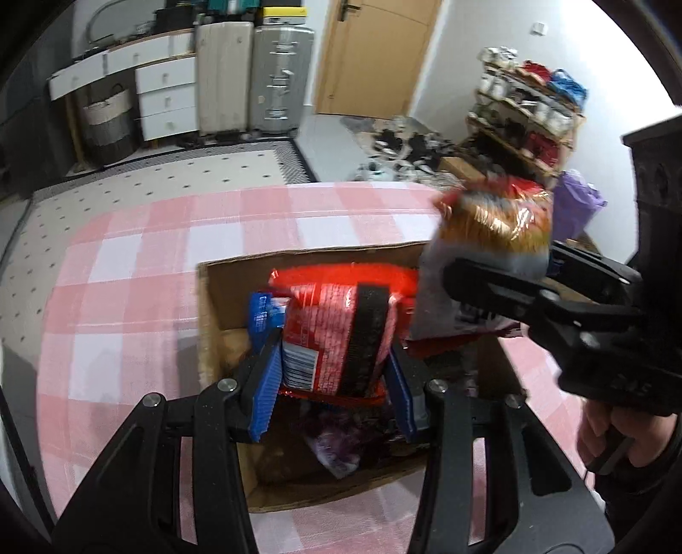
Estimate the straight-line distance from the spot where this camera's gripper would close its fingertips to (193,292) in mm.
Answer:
243

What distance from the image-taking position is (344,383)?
4.18 inches

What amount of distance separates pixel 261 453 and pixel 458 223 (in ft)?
0.790

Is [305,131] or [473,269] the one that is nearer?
[473,269]

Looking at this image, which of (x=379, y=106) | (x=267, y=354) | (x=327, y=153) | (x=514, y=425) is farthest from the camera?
(x=379, y=106)

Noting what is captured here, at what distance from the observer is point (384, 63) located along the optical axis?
73.30 inches

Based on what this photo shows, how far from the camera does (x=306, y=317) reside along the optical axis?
100 millimetres

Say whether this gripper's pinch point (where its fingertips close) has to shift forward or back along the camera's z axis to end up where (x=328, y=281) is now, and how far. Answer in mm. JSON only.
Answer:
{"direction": "back", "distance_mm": 26}

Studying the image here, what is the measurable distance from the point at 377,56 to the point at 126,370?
2.654 meters

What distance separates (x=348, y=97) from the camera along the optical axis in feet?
6.793

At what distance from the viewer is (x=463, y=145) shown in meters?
1.652

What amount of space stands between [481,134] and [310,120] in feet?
4.620

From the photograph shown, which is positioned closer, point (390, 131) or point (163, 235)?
point (163, 235)

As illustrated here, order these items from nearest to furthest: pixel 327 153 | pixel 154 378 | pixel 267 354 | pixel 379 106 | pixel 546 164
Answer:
pixel 267 354 < pixel 154 378 < pixel 546 164 < pixel 327 153 < pixel 379 106

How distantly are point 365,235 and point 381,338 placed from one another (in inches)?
13.24

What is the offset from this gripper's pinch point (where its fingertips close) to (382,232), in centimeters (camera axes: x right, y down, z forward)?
(8.0, -9.9, 30.7)

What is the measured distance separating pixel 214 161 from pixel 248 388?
1667mm

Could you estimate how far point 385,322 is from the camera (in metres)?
0.098

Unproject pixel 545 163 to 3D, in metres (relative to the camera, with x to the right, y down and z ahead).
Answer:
(1.239, -0.627, 1.093)

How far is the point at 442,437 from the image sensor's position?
0.181ft

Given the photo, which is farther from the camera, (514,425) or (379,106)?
(379,106)

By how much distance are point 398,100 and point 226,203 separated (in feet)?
8.425

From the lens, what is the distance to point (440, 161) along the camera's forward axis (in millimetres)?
1640

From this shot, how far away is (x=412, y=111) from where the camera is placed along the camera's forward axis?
2342mm

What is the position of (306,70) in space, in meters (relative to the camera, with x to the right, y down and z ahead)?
(-0.187, -1.287, 1.337)

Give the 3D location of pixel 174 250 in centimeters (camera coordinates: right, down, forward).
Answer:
(-23.0, -2.8, 32.8)

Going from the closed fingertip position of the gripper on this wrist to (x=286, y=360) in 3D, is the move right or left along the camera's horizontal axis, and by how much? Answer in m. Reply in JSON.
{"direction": "left", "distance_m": 0.020}
